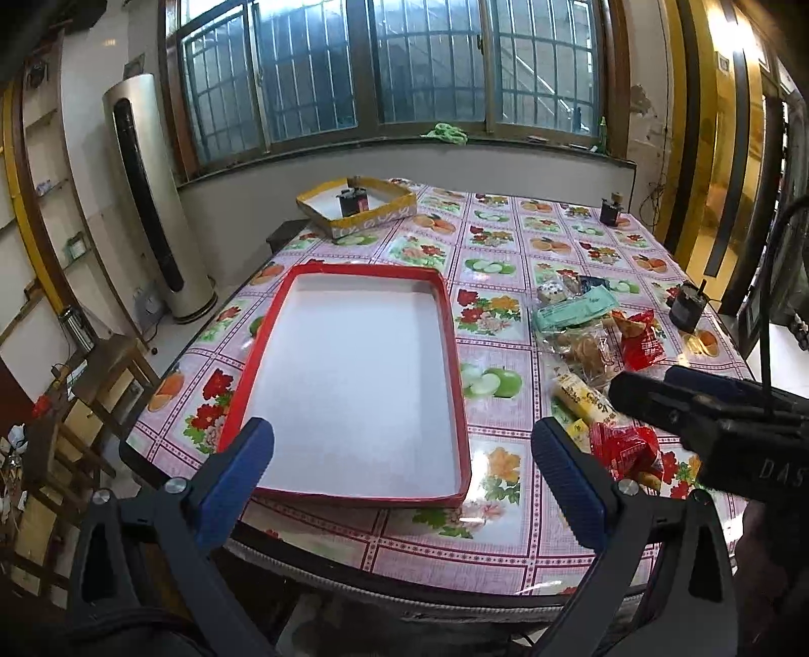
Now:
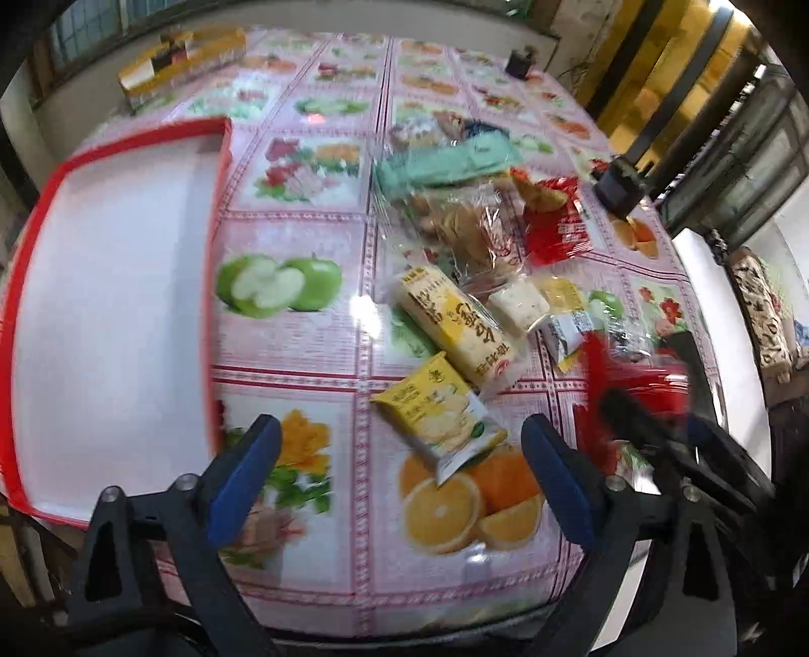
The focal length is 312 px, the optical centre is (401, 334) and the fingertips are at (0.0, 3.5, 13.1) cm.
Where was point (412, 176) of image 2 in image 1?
[556, 321]
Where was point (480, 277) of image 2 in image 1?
[598, 378]
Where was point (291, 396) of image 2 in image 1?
[497, 440]
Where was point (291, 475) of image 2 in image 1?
[497, 481]
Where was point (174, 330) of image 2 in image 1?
[425, 398]
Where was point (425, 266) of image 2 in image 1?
[568, 373]
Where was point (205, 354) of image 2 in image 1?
[457, 413]
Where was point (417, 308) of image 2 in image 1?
[566, 395]
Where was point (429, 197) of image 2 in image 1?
[567, 334]
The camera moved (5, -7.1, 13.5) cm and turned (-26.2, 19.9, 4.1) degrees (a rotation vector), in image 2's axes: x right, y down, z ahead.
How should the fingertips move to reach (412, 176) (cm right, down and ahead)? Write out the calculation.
Match in image 1: (556, 321)
Lens distortion: too large to triangulate
Depth by eye ≈ 21.2 cm
Right of the camera ≈ 0.8 cm
Down from the camera ≈ -11.8 cm
From the fingertips = (right, down, depth) - fingertips = (0.8, -11.8, 21.2) - (0.0, 3.5, 13.1) = (0.8, -15.3, 8.1) cm
Between the fingers? no
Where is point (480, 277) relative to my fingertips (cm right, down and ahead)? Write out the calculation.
Match in image 1: (598, 378)
Lens distortion: too large to triangulate
Depth by eye ≈ 19.1 cm
Right of the camera ≈ 5.0 cm
Down from the camera ≈ -3.6 cm
From the fingertips = (right, down, depth) - fingertips = (5.0, -3.6, 19.1) - (0.0, 3.5, 13.1) = (5.0, -7.1, 6.0) cm
Between the fingers? no
